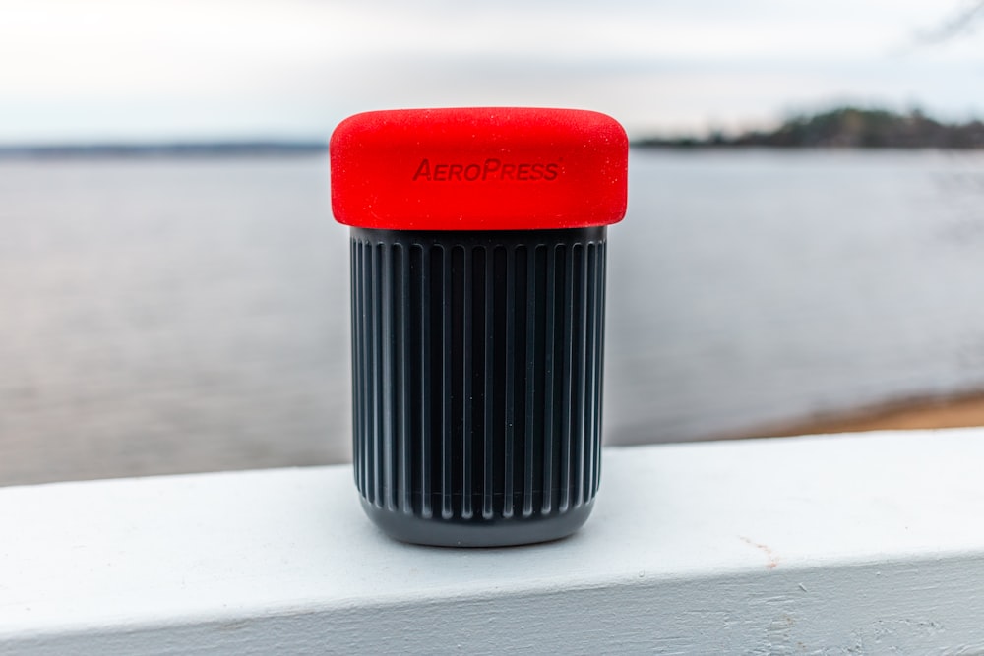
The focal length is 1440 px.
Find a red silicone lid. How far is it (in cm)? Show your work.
Position in the image: (478, 169)
Endpoints: (334, 169), (626, 169)
Size in the image = 626 - 334 = 292 px
Actual size: about 9.1 cm
Depth = focal length * actual size / size in the image = 1440 * 9.1 / 292 = 44.9 cm
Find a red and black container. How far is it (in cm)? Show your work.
Position in the image: (478, 315)
Endpoints: (475, 545), (481, 108)
Size in the image = sqrt((481 - 475)^2 + (545 - 108)^2) = 437 px
Actual size: about 14.0 cm
Depth = focal length * actual size / size in the image = 1440 * 14.0 / 437 = 46.1 cm
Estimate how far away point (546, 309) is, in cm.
46.2
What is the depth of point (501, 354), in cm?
46.0
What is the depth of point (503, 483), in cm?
46.6
